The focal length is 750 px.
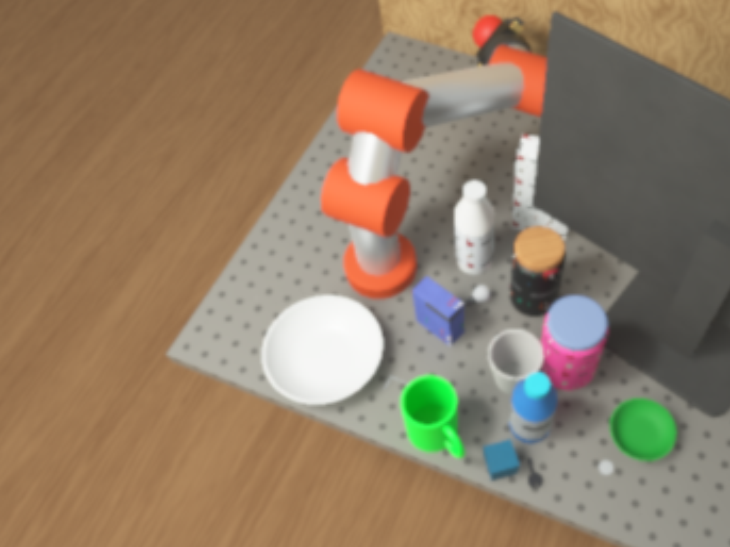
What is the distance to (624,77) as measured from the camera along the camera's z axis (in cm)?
77.7

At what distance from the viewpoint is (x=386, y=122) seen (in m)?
0.932

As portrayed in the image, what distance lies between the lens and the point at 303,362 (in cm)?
110.2

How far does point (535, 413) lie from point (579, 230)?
0.286 meters

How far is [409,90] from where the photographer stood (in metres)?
0.932

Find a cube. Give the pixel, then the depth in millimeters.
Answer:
(501, 460), 951 millimeters

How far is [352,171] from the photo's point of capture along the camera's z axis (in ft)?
3.238

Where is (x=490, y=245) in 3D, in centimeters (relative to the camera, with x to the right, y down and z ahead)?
(18.8, -4.1, 110.0)

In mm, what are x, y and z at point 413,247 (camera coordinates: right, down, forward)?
(79, -40, 1188)

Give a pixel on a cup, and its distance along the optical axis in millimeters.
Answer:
(513, 358), 1050 millimeters

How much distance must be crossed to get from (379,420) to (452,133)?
538mm

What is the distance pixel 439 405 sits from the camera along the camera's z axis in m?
1.037

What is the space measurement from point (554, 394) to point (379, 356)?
259mm

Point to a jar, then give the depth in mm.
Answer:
(537, 271), 985 mm

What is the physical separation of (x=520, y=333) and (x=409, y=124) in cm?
31.5

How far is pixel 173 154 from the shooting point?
2600 millimetres

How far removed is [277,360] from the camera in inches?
43.06

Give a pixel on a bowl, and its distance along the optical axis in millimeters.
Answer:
(643, 428), 978 millimeters
